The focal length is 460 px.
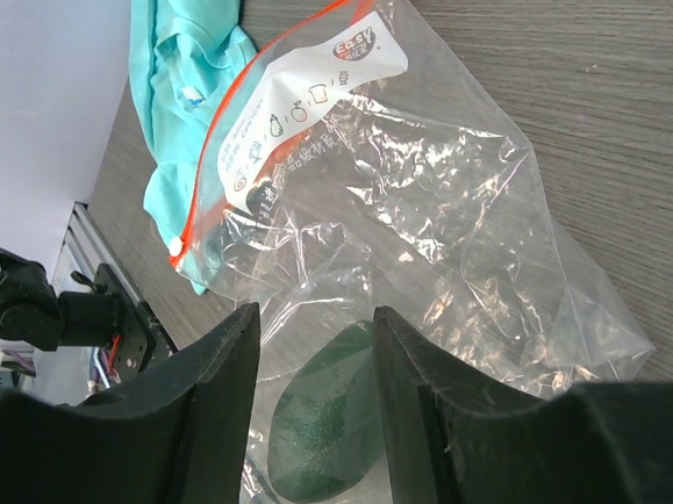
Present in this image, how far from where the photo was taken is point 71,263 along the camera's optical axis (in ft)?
2.32

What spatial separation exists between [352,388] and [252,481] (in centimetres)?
16.2

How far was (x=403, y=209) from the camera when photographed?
26.2 centimetres

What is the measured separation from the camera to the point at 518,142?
0.759 ft

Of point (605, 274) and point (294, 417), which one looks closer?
point (605, 274)

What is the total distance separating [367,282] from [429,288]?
40mm

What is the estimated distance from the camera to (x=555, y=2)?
0.757ft

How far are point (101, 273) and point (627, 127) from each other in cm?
58.0

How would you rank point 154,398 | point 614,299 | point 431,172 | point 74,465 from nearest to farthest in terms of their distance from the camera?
point 74,465 < point 154,398 < point 614,299 < point 431,172

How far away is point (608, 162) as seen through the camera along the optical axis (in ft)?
0.67

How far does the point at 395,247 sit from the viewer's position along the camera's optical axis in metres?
0.27

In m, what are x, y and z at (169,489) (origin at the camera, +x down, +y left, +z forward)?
(0.034, 0.024, 0.063)

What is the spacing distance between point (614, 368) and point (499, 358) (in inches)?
1.93

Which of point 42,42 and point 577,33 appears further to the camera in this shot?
point 42,42

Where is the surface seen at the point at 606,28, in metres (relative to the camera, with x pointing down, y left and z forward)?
(-0.102, -0.123, 0.212)

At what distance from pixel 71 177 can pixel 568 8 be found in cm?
74.1

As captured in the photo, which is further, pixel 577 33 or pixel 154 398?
pixel 577 33

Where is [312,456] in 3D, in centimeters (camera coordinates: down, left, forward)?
(9.7, 1.2, 21.4)

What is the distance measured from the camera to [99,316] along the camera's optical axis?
0.50 m

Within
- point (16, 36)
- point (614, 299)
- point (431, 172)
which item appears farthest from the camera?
point (16, 36)

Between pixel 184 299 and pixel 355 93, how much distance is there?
0.945 feet

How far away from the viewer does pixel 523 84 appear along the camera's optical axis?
0.773 ft

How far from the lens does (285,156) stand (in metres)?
0.24
